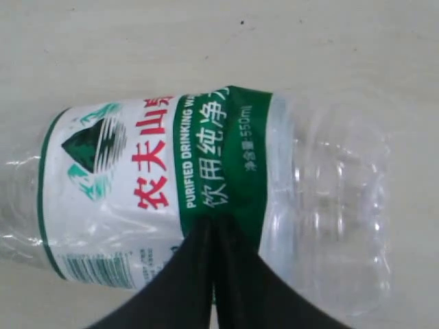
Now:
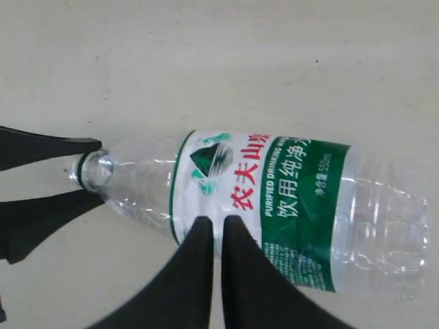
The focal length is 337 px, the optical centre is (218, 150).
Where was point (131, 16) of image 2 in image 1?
out of view
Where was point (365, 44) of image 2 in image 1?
out of view
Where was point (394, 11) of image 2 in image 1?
out of view
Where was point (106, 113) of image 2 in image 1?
out of view
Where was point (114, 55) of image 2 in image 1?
out of view
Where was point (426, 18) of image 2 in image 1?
out of view
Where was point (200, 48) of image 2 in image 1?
out of view
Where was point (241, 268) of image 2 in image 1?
on the gripper
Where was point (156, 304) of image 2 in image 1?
on the gripper
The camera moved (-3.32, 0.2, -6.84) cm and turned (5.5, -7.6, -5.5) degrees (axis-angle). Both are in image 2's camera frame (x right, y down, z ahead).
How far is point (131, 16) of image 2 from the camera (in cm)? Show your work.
Match in image 1: out of view, so can't triangulate
Depth by eye ≈ 29.1 cm
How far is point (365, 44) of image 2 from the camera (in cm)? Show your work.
Match in image 1: out of view, so can't triangulate
Depth by eye ≈ 20.8 cm
